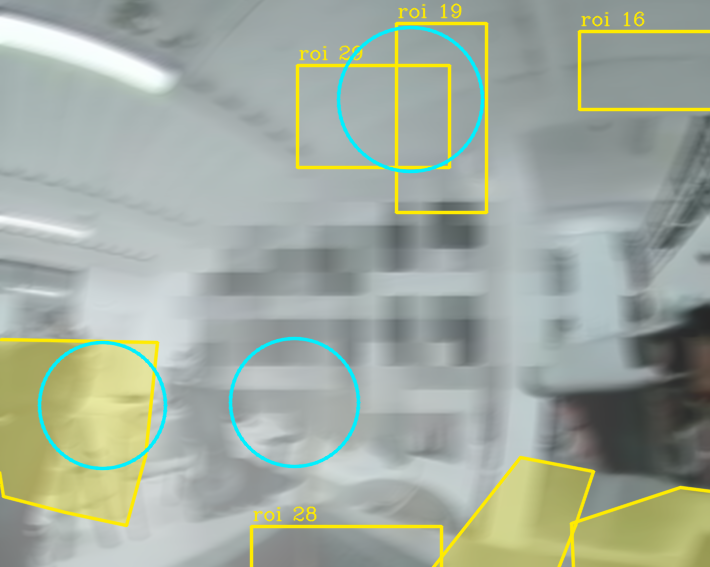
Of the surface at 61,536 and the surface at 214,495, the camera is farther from the surface at 214,495.
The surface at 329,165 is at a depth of 254 cm.
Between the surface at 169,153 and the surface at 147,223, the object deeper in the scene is the surface at 147,223.
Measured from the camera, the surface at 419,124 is 224 cm away.
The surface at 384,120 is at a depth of 221 cm.
